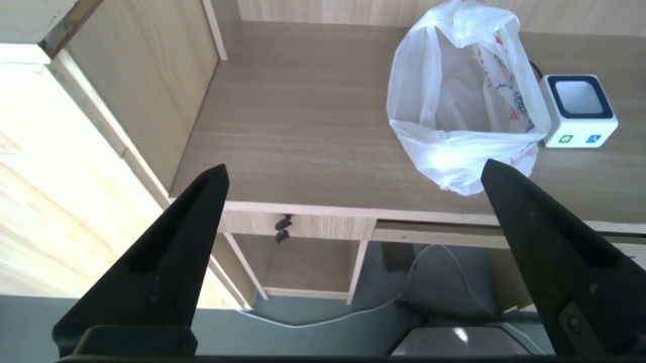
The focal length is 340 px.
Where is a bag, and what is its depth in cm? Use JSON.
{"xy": [467, 109], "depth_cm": 58.0}
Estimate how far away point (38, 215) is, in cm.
53.6
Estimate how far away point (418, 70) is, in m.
0.565
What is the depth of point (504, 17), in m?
0.515
